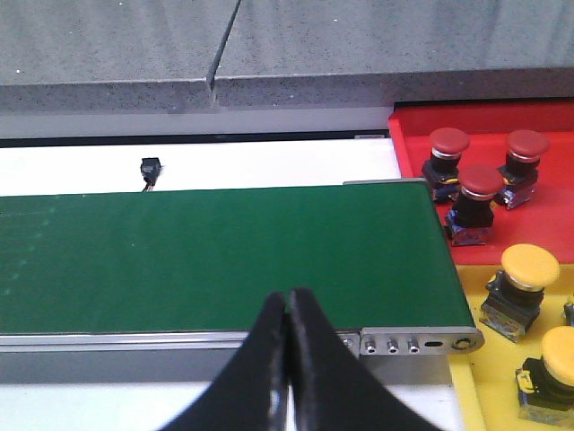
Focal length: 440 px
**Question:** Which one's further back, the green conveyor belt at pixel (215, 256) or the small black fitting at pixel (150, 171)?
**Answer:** small black fitting

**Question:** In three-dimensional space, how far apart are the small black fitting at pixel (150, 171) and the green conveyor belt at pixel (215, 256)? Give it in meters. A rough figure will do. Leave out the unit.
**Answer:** 0.23

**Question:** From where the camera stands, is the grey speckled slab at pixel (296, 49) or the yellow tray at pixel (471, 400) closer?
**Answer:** yellow tray

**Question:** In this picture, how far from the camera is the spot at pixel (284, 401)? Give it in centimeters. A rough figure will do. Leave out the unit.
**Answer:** 7

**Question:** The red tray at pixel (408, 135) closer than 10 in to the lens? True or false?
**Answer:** False.

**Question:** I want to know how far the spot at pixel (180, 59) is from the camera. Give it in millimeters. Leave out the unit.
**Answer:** 560

